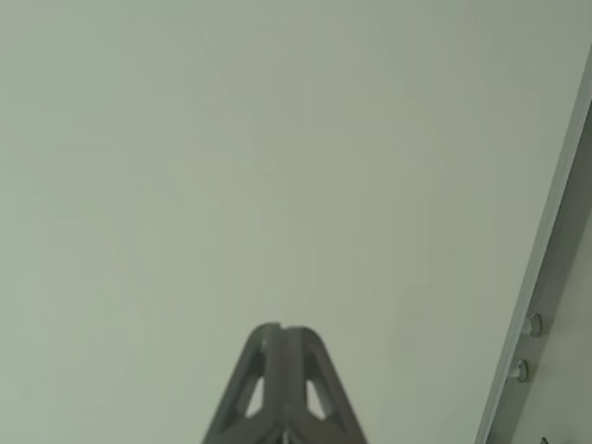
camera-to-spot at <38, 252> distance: 74.3 cm
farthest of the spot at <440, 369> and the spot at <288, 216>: the spot at <440, 369>
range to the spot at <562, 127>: 74.8 cm
